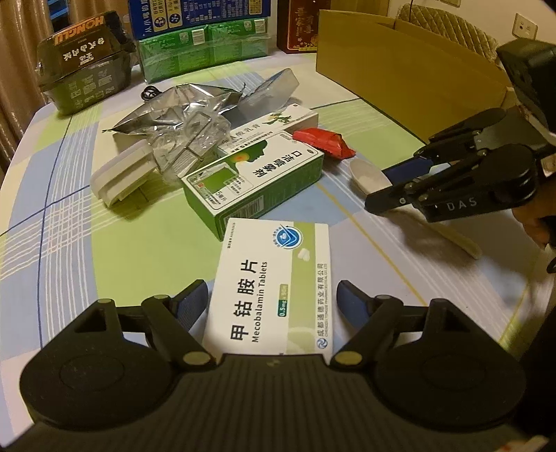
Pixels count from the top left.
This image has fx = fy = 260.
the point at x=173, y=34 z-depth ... 355 millimeters
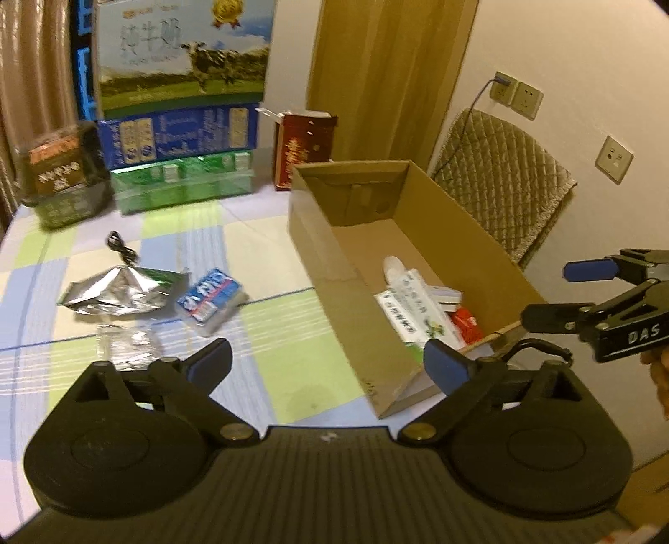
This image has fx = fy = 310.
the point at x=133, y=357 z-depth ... 320 millimeters
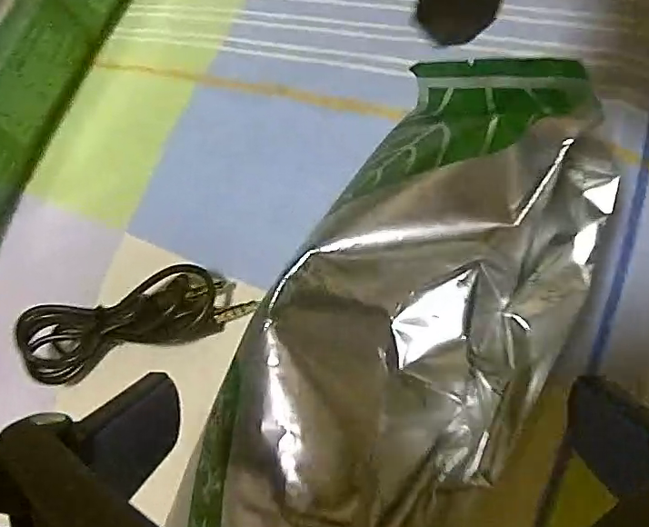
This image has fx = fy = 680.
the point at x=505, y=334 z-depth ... 153 millimeters
